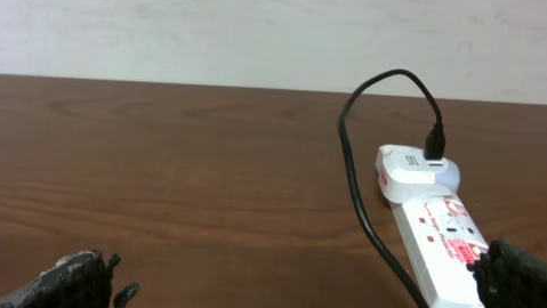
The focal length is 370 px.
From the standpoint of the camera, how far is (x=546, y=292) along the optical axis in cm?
7.1

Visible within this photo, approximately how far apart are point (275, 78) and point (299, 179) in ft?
0.833

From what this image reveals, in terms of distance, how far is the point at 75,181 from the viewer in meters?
0.398

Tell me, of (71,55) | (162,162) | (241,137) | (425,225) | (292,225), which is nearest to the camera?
(425,225)

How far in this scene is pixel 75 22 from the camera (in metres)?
0.574

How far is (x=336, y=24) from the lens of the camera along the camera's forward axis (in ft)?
1.848

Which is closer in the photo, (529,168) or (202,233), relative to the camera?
(202,233)

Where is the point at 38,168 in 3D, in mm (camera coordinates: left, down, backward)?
(259, 16, -415)

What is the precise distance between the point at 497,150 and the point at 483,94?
0.171 meters

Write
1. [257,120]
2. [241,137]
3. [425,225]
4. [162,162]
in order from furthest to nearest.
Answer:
[257,120] > [241,137] > [162,162] > [425,225]

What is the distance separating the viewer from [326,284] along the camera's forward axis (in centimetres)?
29.5

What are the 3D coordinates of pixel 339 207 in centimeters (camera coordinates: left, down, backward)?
(-6.8, 5.4, -37.6)

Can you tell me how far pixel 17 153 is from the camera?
43.8 centimetres

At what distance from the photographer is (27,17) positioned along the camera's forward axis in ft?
1.879

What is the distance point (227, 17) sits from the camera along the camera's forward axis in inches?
22.18

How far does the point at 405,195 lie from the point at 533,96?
0.444 metres

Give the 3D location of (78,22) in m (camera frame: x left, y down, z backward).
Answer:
(0.300, -0.203, -0.574)

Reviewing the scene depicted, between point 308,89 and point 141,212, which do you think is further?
point 308,89

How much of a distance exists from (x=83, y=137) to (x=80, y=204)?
0.136 m

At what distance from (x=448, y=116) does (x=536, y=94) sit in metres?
0.189

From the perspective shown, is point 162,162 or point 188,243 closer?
point 188,243

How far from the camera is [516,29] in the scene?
55.5 centimetres

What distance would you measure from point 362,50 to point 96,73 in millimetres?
437
